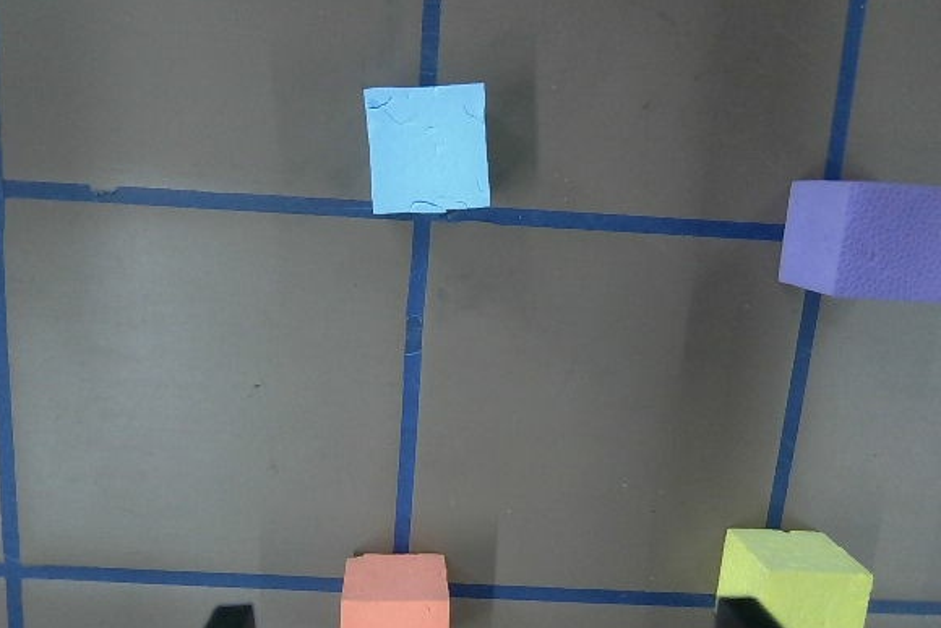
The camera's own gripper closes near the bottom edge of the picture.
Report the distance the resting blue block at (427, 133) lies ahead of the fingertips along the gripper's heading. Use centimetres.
22.6
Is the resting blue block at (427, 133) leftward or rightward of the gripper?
left
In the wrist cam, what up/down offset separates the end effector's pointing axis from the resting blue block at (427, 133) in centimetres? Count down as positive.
-14.3
